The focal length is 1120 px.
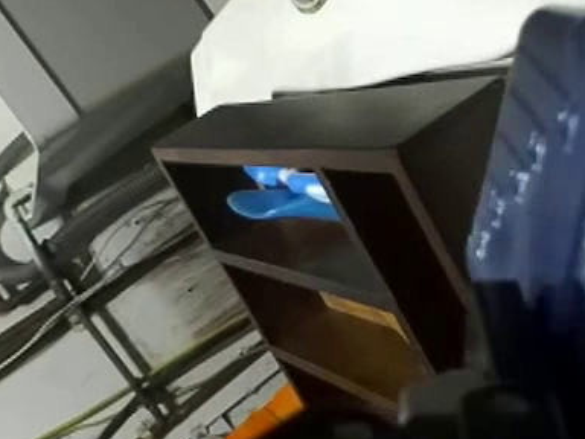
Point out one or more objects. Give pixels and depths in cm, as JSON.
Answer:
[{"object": "blue utensil", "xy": [284, 205], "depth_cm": 57.6}]

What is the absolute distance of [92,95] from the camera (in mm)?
1889

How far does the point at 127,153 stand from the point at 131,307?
1.798 feet

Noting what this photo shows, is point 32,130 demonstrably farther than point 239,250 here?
Yes

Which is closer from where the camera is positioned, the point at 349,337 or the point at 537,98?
the point at 537,98

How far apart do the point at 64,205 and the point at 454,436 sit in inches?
87.99

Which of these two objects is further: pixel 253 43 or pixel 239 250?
pixel 253 43

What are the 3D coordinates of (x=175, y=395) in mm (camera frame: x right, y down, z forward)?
(-264, 402, 2568)

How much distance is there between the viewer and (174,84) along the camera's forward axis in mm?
2024

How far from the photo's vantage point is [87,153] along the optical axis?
2040mm

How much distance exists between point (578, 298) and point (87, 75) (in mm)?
1803

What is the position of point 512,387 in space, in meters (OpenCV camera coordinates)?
(0.025, 0.019, 0.128)

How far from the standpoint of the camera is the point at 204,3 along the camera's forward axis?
6.669ft

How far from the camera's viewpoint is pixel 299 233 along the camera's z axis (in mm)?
576

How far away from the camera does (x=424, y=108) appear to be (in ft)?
1.326

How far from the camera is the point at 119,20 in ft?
6.375

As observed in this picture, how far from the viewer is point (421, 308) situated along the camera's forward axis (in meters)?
0.453

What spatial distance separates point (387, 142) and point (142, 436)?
227.5 cm
